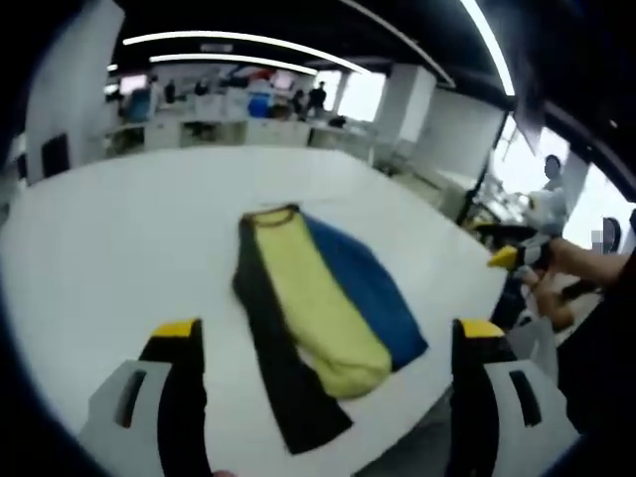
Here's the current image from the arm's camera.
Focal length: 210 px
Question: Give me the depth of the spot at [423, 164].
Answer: I'd say 4.643 meters.

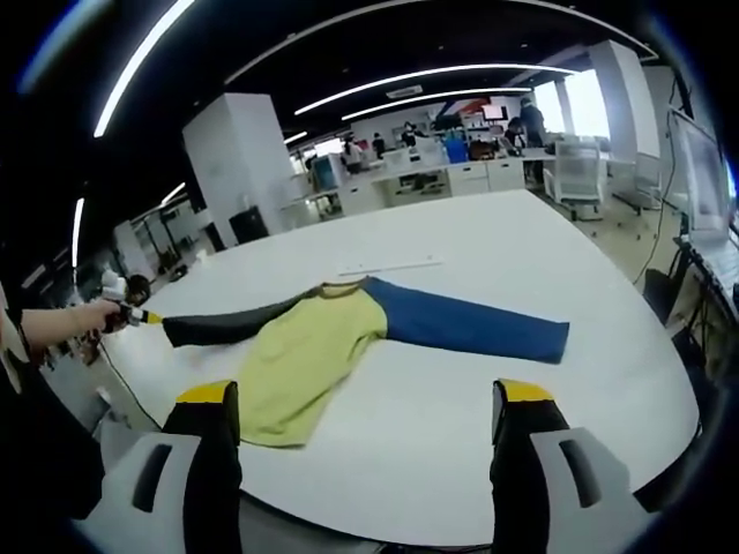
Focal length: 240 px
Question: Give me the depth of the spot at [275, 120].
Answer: I'd say 2.993 meters.

